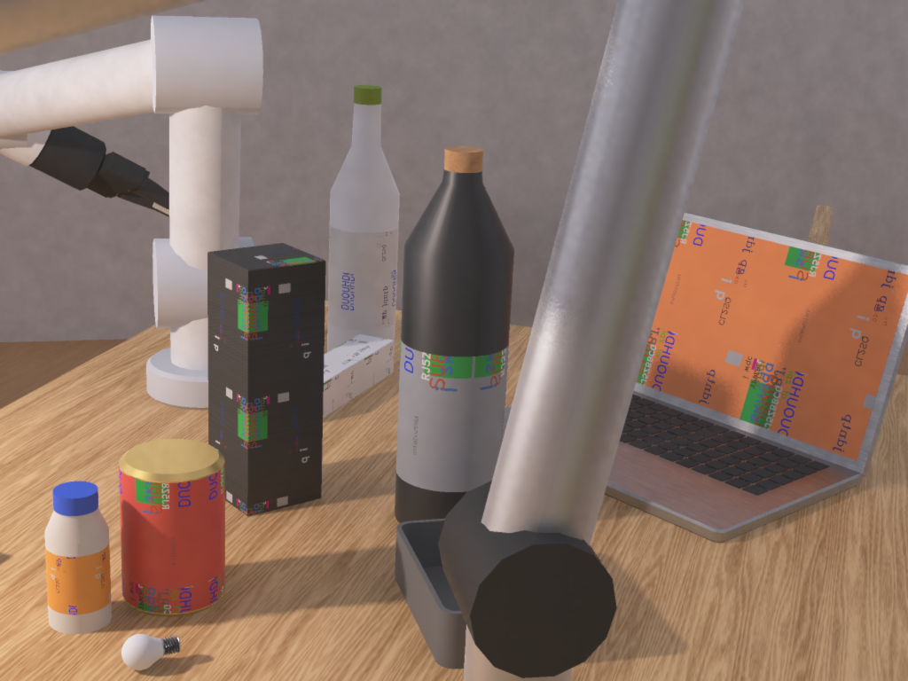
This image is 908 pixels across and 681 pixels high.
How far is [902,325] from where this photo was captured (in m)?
1.280

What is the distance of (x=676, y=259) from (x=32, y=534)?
0.704m

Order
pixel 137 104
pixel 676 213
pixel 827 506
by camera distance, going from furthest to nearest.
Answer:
pixel 137 104, pixel 827 506, pixel 676 213

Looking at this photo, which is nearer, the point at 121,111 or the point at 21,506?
the point at 21,506

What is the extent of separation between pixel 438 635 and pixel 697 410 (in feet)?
1.814

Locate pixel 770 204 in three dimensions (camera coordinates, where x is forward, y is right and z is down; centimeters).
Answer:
(437.1, 98.2, -42.3)

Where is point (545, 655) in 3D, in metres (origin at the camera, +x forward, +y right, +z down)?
(0.744, 0.049, 0.167)

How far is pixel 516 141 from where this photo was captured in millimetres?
4116

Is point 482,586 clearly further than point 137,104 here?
No

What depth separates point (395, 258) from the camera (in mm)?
1553

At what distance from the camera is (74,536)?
3.128 ft

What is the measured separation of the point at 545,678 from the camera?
2.508 ft

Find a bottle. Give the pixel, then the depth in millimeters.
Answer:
(77, 560), 957 millimeters

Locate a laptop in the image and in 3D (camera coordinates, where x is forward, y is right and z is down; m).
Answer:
(759,379), at (1.377, 0.299, 0.038)

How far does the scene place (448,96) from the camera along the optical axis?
4027 mm

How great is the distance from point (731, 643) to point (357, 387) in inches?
22.45

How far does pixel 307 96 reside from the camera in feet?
12.902

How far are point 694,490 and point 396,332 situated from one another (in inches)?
21.50

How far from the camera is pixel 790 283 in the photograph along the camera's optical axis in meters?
1.365
